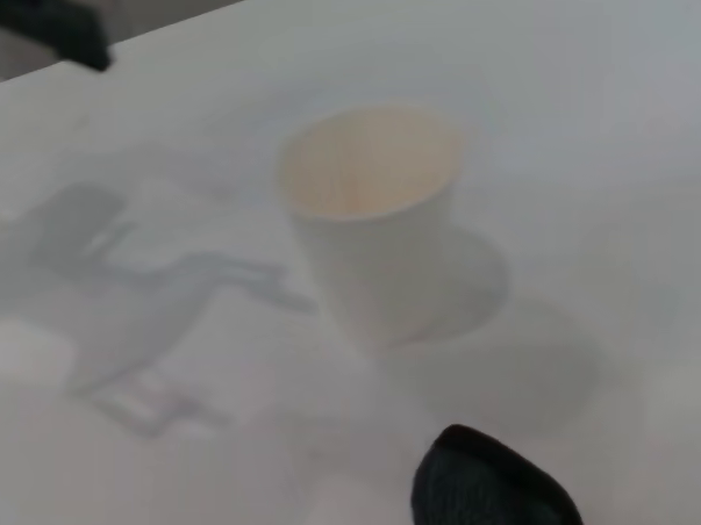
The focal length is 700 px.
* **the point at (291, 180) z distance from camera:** 0.27 meters
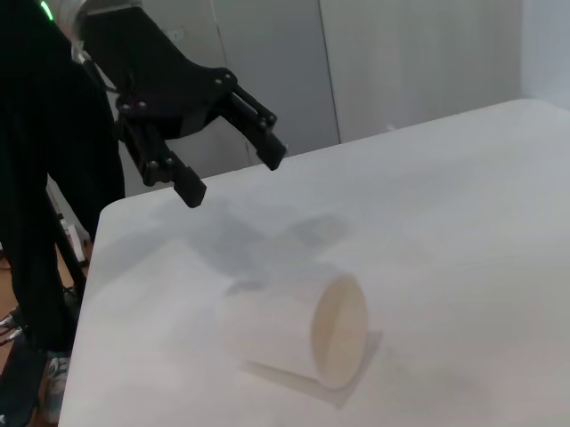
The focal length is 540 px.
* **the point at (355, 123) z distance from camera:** 1.75 meters
